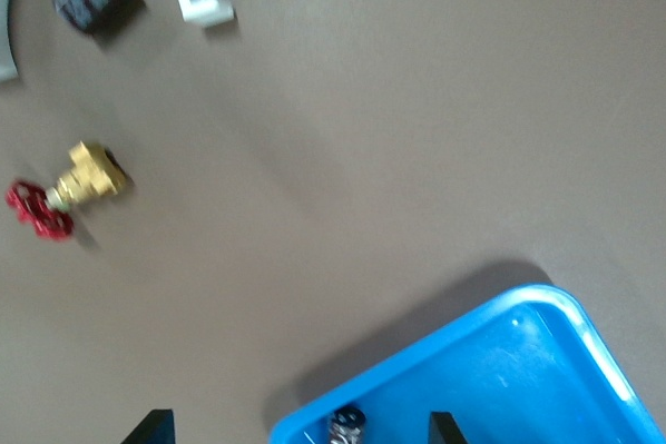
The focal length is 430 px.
<question>Scanning the photo from top to bottom, do you reach the red handle located at (25, 195) after the electrolytic capacitor located at (345, 431)?</question>
<answer>No.</answer>
<question>Scanning the image like a line of English text, which would you come to first, the electrolytic capacitor located at (345, 431) or the red handle located at (25, 195)?</question>
<answer>The red handle.</answer>
<question>If this photo were rotated 180 degrees, which would then sit nearer the bottom edge, the electrolytic capacitor located at (345, 431) or the red handle located at (25, 195)?</question>
<answer>The red handle.</answer>
<question>Suppose the red handle located at (25, 195) is centered in the frame; which way should the camera turn to center the electrolytic capacitor located at (345, 431) instead, right or left?</question>
<answer>Right.</answer>
